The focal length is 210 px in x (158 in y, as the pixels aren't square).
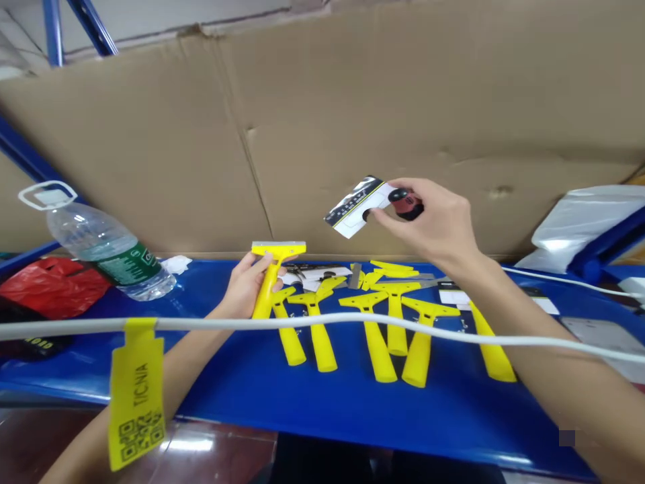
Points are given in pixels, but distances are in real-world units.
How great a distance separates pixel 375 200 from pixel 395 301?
27.3 centimetres

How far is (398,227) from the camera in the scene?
0.897 feet

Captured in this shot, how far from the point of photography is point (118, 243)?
1.185 feet

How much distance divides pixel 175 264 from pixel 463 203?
0.66 meters

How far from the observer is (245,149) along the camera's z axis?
0.37 metres

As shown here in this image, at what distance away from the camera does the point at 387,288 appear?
466 millimetres

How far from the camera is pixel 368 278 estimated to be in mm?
502

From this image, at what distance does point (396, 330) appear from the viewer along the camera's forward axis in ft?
1.22

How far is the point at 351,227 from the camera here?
32.2 cm

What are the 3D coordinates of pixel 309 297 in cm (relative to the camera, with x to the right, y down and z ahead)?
(-2.8, 15.3, 44.0)

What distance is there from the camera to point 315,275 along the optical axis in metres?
0.47

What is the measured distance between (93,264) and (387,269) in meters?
0.61

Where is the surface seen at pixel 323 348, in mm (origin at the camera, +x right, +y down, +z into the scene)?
(1, 225, 340)

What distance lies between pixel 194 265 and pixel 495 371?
27.41 inches

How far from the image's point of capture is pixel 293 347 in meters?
0.34

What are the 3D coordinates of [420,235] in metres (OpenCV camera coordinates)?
(0.114, -0.010, 0.261)
